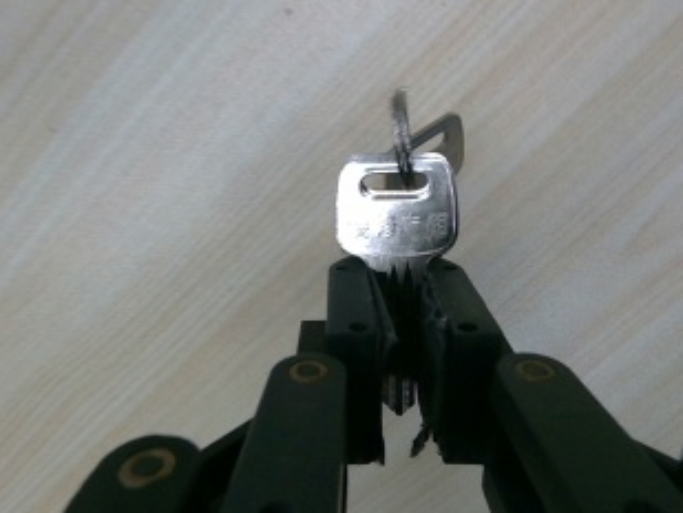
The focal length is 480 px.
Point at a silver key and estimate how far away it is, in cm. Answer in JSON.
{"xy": [396, 222], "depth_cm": 10.8}
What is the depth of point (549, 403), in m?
0.07
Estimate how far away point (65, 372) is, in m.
0.15
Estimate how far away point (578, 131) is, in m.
0.13
